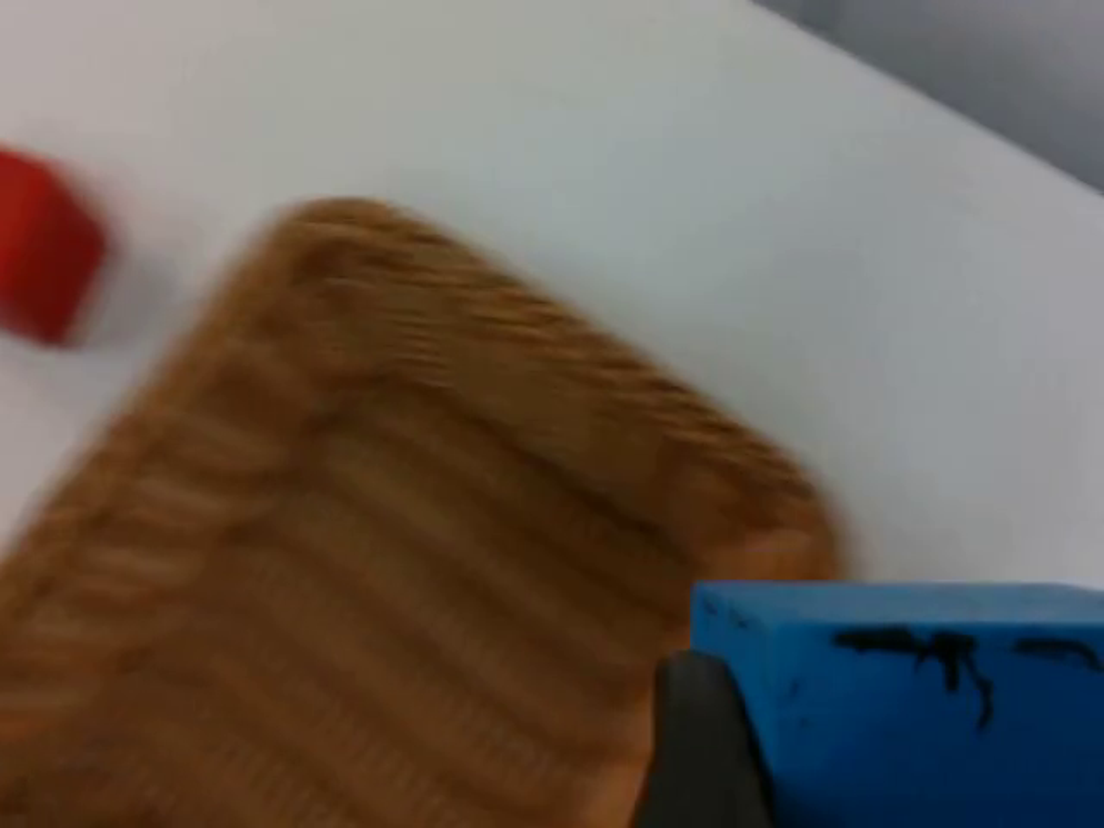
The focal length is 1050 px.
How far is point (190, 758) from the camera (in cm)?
31.6
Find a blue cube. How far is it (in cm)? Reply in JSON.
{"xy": [922, 706], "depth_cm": 9.6}
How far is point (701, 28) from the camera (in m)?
0.417
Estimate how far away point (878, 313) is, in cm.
38.1
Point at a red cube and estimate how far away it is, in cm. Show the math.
Position in the image: (52, 242)
Edge pixels: (53, 173), (53, 342)
Size in the image = 342 - 173 = 169 px
Real size ≈ 5.8 cm
Depth = focal length · real size / size in the image = 1050 · 5.8 / 169 = 36.0 cm
